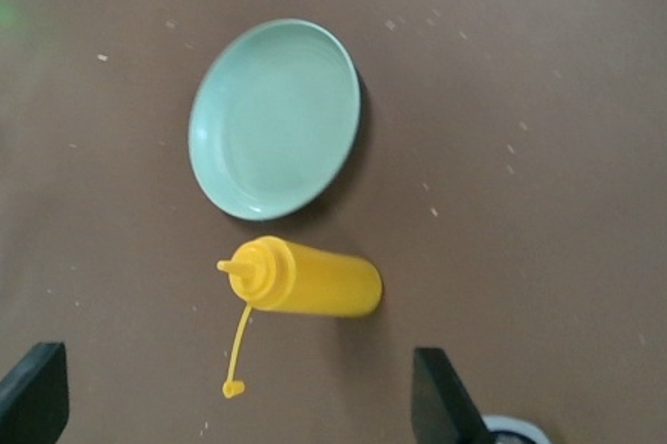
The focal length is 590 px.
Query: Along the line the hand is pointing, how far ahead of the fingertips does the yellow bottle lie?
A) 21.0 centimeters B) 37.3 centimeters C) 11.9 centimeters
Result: A
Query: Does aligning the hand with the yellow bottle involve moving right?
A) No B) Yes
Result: B
